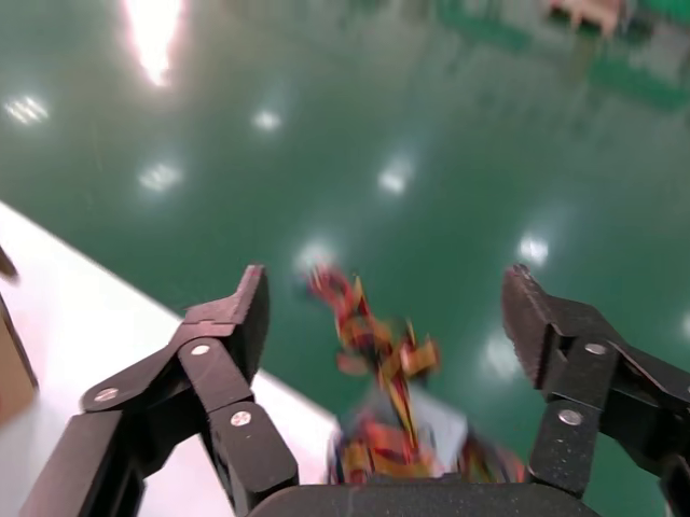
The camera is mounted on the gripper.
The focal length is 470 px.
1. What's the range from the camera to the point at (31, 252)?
That's 56.3cm.
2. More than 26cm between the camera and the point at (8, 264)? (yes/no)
yes
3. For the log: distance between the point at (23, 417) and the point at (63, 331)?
Close to 9.7cm.
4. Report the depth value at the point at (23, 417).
Somewhere near 43.4cm.
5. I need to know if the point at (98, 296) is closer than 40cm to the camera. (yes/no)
no
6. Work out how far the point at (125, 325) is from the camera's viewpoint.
About 52.1cm.
